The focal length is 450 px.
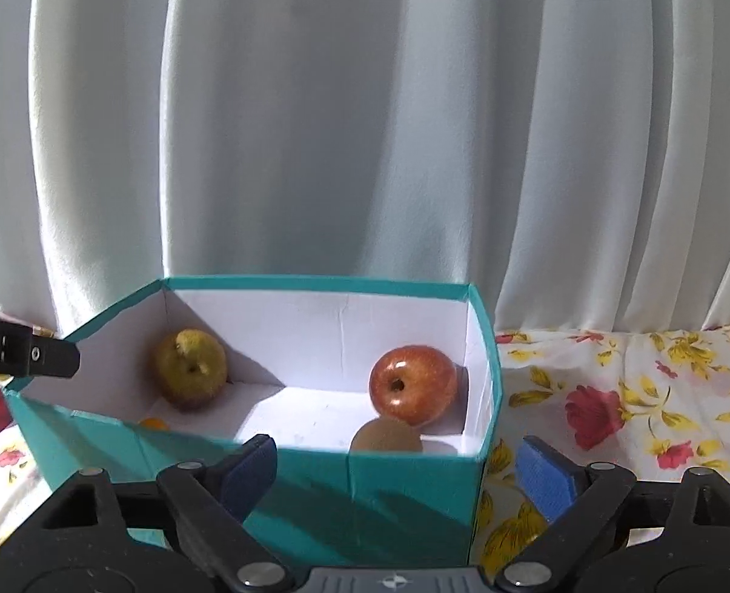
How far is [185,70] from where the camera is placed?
0.336 m

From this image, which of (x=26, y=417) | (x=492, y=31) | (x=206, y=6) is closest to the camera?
(x=26, y=417)

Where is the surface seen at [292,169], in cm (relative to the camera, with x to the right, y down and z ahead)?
(-6.8, -11.8, 40.3)

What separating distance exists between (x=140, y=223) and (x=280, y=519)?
1.098ft

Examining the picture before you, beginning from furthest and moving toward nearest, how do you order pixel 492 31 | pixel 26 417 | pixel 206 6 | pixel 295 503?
pixel 492 31, pixel 206 6, pixel 26 417, pixel 295 503

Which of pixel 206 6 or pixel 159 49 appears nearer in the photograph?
pixel 206 6

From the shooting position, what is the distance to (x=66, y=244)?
1.296 ft

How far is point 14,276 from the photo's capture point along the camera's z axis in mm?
436

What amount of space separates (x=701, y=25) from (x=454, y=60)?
286mm

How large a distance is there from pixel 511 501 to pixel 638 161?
35.0 centimetres

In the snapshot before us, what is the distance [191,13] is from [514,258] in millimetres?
389

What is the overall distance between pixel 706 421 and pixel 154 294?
0.515 m

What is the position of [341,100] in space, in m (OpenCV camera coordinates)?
(-0.023, -0.178, 0.384)

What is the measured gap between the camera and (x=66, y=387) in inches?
10.69

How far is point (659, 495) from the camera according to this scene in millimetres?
70

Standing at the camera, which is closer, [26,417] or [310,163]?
[26,417]

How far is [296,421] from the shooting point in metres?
0.358

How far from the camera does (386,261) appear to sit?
448 mm

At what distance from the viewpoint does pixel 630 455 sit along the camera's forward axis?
288 mm

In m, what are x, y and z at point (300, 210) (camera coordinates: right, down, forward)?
(-0.061, -0.082, 0.422)

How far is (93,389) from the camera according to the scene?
302mm

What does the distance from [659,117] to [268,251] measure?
1.389 feet

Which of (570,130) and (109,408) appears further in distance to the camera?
(570,130)
